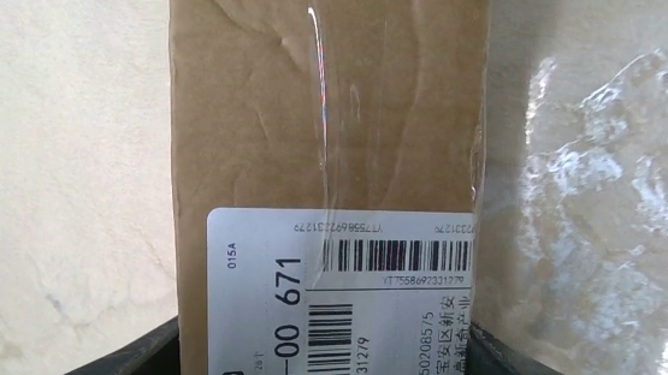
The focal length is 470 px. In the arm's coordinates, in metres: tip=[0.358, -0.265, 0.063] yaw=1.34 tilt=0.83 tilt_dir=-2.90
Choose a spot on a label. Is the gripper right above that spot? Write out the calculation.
Label: at (334, 351)
Going straight down, the gripper lands at: (327, 323)
Offset right in the image ~ 0.018 m
Offset up in the image ~ 0.003 m
Image right, in the arm's axes = (cos(yaw), sin(yaw)) = (cos(1.34), sin(1.34)) = (0.229, 0.973)
Image up, in the arm's axes = (-sin(yaw), cos(yaw)) = (-0.973, 0.229)
Move = offset right * image right + offset up * image up = 0.018 * (0.229, 0.973) + 0.003 * (-0.973, 0.229) = (0.001, 0.018) m
Goal = tip + move = (0.358, -0.265) + (0.001, 0.018) = (0.359, -0.247) m
Length of the move = sqrt(0.001**2 + 0.018**2) = 0.018 m
Lined up (within 0.02 m)? 0.018 < 0.02, so yes
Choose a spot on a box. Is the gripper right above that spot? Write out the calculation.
Box: at (321, 111)
Going straight down, the gripper lands at: (327, 323)
Offset right in the image ~ 0.016 m
Offset up in the image ~ 0.060 m
Image right, in the arm's axes = (cos(yaw), sin(yaw)) = (cos(1.34), sin(1.34)) = (0.229, 0.973)
Image up, in the arm's axes = (-sin(yaw), cos(yaw)) = (-0.973, 0.229)
Move = offset right * image right + offset up * image up = 0.016 * (0.229, 0.973) + 0.060 * (-0.973, 0.229) = (-0.055, 0.029) m
Goal = tip + move = (0.358, -0.265) + (-0.055, 0.029) = (0.303, -0.236) m
Length of the move = sqrt((-0.055)**2 + 0.029**2) = 0.062 m
Lined up (within 0.02 m)? 0.062 >= 0.02, so no
